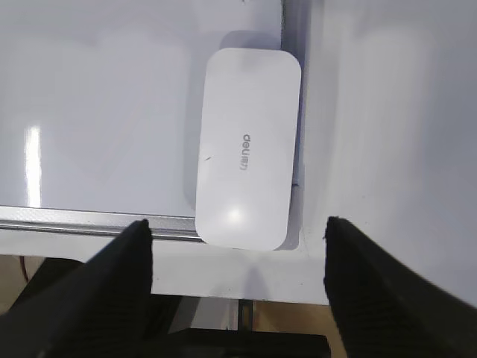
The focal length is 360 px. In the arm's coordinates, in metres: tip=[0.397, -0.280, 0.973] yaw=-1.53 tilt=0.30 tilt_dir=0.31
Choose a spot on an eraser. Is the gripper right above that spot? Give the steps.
Eraser: at (246, 141)
Where the gripper would land: (248, 180)
Offset right in the picture ≈ -0.002 m
Offset up in the picture ≈ 0.025 m
Picture right, in the arm's axes = (cos(yaw), sin(yaw)) = (cos(-1.53), sin(-1.53)) = (0.041, -0.999)
Picture up, in the arm's axes = (-sin(yaw), cos(yaw)) = (0.999, 0.041)
Move = offset right · picture right + offset up · picture up = -0.002 · (0.041, -0.999) + 0.025 · (0.999, 0.041) = (0.025, 0.003) m
Target = tip + move = (0.397, -0.280) + (0.025, 0.003) = (0.422, -0.277) m
Length of the move = √(0.025² + 0.003²) = 0.025 m
Lined up (within 0.02 m)? 0.025 ≥ 0.02, so no
